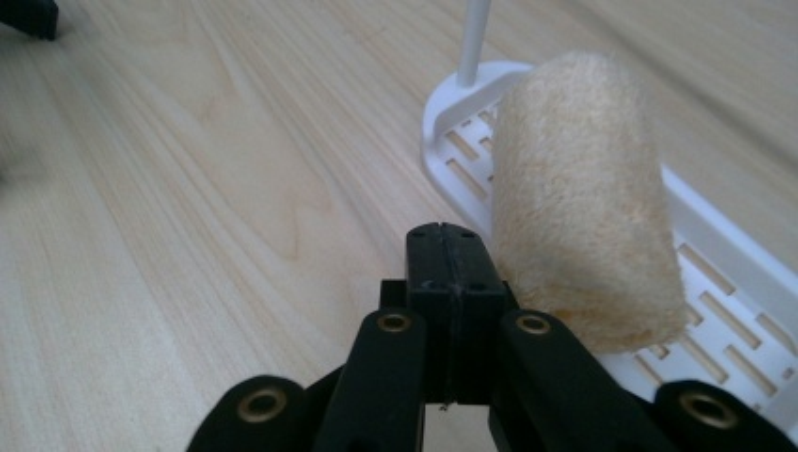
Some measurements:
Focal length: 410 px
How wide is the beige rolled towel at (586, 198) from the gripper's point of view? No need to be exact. 5 cm
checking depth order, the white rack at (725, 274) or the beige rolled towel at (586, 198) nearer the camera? Going with the beige rolled towel.
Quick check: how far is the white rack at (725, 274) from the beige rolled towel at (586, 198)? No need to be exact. 8 cm or so.
